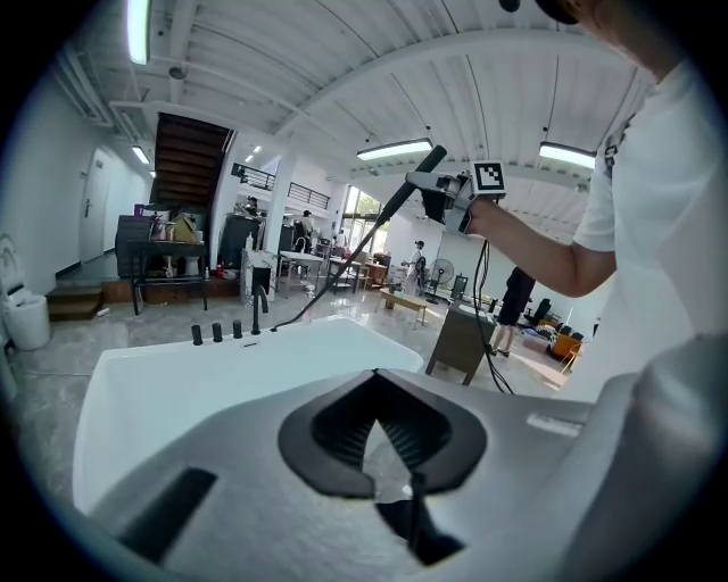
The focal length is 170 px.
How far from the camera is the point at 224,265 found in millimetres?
2384

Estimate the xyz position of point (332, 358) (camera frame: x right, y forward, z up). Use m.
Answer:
(-0.261, 1.206, -0.521)

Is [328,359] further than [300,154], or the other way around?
[300,154]

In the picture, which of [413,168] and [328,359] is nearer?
[328,359]

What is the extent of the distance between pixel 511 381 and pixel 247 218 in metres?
4.66

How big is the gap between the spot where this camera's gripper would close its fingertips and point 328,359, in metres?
1.19

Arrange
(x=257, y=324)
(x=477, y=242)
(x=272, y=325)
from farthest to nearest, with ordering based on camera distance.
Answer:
(x=477, y=242)
(x=272, y=325)
(x=257, y=324)

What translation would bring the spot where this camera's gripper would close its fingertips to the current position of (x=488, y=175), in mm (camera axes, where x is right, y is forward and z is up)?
(208, 129, 257)

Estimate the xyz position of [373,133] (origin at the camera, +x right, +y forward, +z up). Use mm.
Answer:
(84, 2080, 2352)

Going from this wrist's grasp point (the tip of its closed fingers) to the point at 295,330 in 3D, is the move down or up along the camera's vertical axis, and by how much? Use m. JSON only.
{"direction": "down", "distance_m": 0.204}

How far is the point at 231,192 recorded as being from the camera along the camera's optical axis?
9.173 feet

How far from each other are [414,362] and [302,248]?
3248 millimetres

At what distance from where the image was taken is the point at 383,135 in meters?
2.09

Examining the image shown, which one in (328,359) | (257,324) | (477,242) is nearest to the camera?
(257,324)

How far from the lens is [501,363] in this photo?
2160mm

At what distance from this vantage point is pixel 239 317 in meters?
1.92

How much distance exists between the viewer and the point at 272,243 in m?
2.70

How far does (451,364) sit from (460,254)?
14.101 feet

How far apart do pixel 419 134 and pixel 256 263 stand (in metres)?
2.96

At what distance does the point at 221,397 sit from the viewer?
1.875 ft

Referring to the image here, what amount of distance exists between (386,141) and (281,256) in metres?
2.70

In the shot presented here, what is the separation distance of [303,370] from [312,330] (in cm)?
27.1

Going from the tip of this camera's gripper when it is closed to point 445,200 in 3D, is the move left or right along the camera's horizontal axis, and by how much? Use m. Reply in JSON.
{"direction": "right", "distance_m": 0.150}

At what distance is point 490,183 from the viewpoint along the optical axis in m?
0.24

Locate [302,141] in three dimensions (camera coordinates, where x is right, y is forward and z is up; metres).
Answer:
(-1.196, 2.438, 2.671)

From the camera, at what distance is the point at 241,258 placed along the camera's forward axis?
2.45 meters

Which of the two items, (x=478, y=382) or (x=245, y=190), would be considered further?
(x=245, y=190)
